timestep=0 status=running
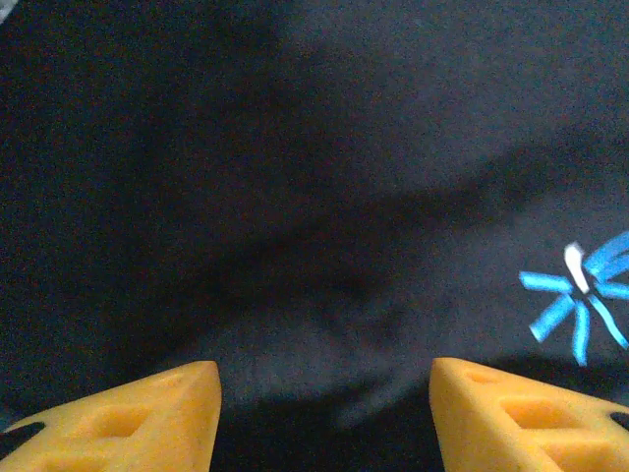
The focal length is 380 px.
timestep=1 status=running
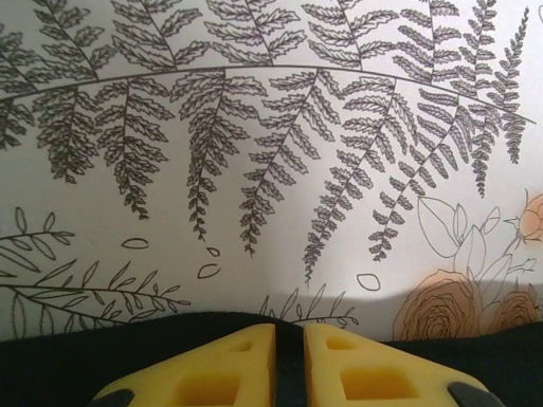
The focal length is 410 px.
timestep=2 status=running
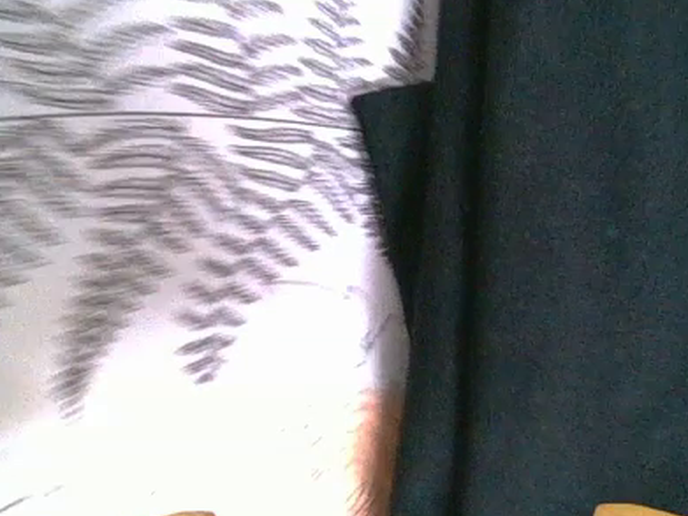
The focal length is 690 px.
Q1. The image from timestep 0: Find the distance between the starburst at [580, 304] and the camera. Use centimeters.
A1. 14.3 centimetres

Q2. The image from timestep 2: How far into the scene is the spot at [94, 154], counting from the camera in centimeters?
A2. 12.3 centimetres

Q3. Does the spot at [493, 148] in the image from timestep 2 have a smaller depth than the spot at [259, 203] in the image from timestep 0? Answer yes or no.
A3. no

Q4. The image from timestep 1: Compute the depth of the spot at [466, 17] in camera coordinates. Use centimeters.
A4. 11.5 centimetres

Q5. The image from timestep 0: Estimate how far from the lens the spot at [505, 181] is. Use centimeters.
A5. 13.6 centimetres

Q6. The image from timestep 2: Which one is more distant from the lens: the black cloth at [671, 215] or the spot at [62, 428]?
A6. the black cloth at [671, 215]

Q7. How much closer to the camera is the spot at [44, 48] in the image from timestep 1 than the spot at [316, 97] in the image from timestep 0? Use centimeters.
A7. 5.1 centimetres

